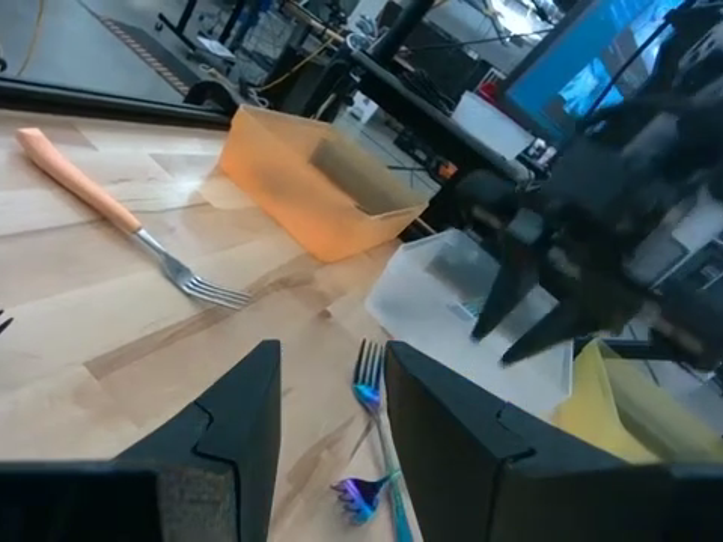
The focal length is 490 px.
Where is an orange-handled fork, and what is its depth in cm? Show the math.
Location: (42, 152)
Edges: (16, 135), (233, 307)
Size in the image = √((233 - 16)² + (307 - 135)²) = 277 px
Actual size ≈ 19.4 cm
Distance = focal length × actual size / size in the image = 490 × 19.4 / 277 = 34.3 cm
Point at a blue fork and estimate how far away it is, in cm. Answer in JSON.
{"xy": [357, 490], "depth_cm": 27.2}
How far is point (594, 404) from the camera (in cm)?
47.0
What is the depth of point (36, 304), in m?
0.250
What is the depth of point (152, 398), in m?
0.246
